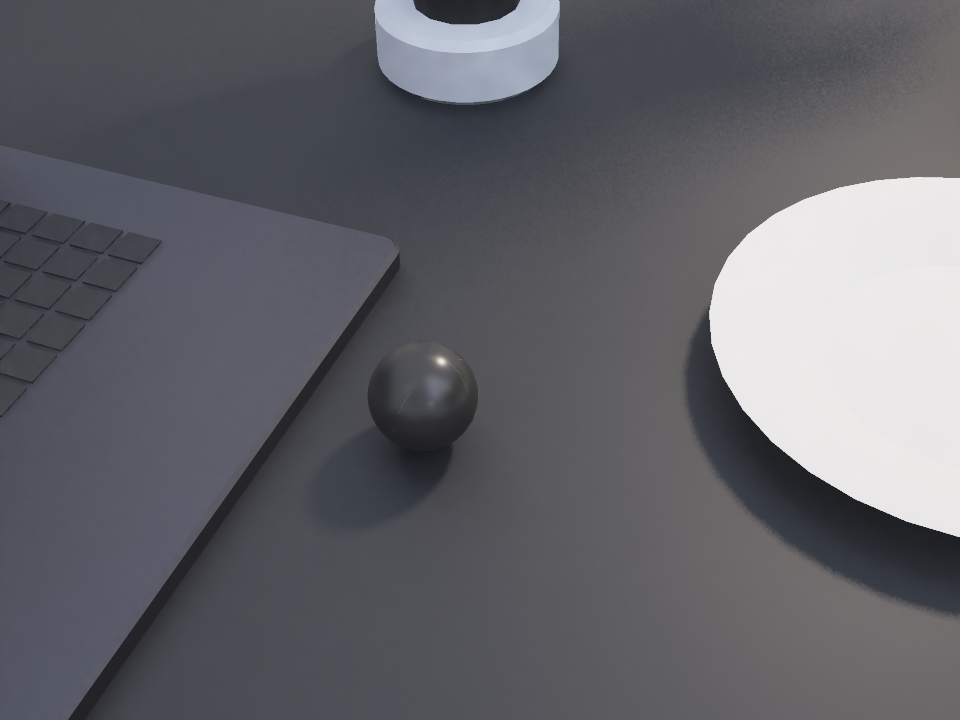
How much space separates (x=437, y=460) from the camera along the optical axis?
511 millimetres

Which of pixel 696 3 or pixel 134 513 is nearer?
pixel 134 513

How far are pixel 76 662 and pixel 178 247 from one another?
207 millimetres

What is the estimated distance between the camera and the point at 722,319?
0.539 meters

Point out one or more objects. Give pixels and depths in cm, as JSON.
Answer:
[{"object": "ball", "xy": [422, 395], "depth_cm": 48.7}]

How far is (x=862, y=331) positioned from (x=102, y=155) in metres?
0.353

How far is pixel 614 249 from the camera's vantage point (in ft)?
1.966

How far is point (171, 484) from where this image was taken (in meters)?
0.488

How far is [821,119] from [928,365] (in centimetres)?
17.7

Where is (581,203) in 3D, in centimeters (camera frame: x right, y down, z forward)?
(4.5, -6.9, 62.4)

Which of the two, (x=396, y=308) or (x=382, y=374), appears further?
(x=396, y=308)

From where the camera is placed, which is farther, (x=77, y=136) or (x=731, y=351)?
(x=77, y=136)

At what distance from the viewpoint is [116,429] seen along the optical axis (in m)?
0.508

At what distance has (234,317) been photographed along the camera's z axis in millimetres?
553

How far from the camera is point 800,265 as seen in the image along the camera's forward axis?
1.874ft

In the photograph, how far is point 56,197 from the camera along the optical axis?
0.614 m

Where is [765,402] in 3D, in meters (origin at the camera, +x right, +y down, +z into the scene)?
(0.103, 0.015, 0.508)

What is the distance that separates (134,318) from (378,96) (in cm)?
19.8
